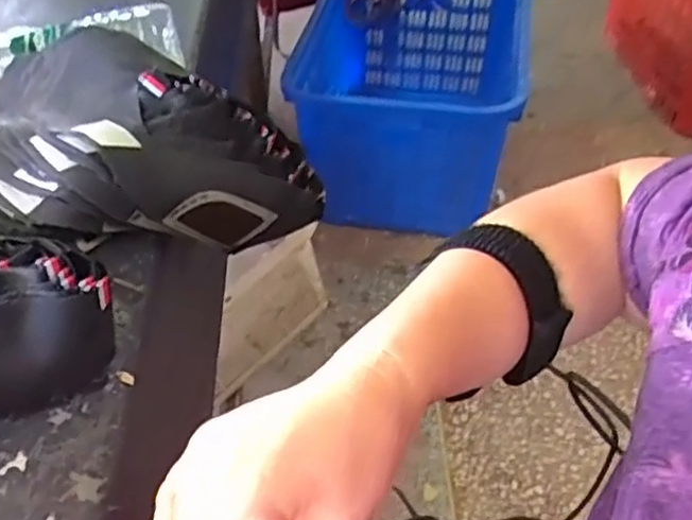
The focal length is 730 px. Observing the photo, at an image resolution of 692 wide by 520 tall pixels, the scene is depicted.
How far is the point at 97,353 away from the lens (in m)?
0.396

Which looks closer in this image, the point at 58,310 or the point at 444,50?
the point at 58,310

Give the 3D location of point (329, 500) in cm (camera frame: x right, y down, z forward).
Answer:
(-0.6, 8.1, 24.1)

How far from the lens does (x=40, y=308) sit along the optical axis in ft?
1.200

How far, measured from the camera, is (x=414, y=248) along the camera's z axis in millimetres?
1515

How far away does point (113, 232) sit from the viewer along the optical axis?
0.492 m

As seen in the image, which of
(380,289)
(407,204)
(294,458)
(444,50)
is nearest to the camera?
(294,458)

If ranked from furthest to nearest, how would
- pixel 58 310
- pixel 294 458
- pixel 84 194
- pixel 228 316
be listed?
pixel 228 316 → pixel 84 194 → pixel 58 310 → pixel 294 458

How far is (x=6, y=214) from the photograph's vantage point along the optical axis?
0.485m

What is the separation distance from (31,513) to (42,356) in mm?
81

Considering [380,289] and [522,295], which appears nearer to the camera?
[522,295]

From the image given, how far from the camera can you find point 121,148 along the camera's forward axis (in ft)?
1.571

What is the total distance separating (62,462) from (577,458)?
101.3 centimetres

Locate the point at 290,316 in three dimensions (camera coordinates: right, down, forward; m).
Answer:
(-0.090, 0.092, 1.166)

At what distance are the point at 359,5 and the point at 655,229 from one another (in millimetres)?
1533

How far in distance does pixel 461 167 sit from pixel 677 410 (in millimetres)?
1221

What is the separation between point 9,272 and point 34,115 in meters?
0.189

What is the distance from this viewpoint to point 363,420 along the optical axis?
250mm

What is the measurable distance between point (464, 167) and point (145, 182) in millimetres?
1054

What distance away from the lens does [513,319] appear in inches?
11.91

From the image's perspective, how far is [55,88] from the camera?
0.522m

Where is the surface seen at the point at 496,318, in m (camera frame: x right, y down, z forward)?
(0.060, 0.024, 0.299)

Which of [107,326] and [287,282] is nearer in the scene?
[107,326]
